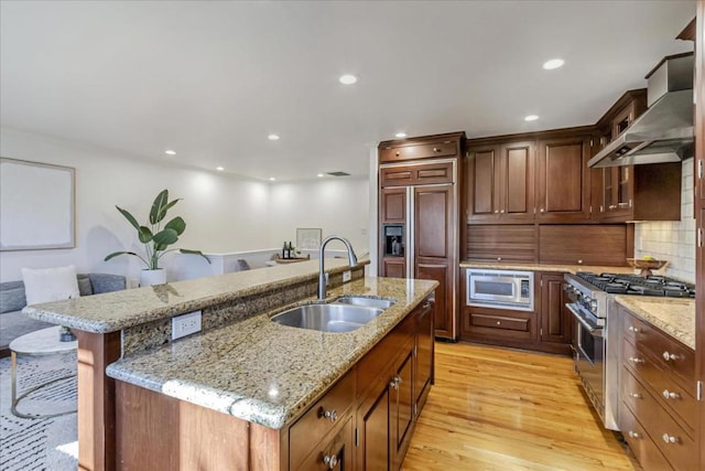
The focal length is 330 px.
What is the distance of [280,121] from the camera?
3471 mm

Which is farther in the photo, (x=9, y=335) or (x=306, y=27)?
(x=9, y=335)

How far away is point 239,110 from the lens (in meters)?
3.15

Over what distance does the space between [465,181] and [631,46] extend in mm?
2096

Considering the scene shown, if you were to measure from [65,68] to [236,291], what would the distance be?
2.23 metres

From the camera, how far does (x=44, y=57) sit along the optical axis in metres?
2.19

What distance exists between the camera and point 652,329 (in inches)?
64.2

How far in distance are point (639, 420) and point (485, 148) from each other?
2.99m

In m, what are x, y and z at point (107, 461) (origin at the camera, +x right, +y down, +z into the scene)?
(-0.75, 0.69, 1.03)

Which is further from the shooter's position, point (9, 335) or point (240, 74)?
point (9, 335)

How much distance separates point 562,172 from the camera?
366cm

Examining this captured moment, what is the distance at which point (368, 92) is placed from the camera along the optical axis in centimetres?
269

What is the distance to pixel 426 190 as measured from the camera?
3918 mm

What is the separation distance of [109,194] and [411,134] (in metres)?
4.25

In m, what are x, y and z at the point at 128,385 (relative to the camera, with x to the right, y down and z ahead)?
(-0.68, 0.46, 1.02)

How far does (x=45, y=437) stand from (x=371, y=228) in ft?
10.9

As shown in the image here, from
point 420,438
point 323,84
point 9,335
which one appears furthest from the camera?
point 9,335

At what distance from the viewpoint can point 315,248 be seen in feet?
24.3

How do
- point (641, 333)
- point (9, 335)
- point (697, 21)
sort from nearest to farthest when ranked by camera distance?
point (697, 21), point (641, 333), point (9, 335)

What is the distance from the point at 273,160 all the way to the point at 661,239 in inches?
192

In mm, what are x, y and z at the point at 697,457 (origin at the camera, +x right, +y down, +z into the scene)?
(1289, 826, 1249)

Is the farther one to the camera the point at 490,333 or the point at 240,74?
the point at 490,333

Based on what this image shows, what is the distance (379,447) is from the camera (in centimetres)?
143
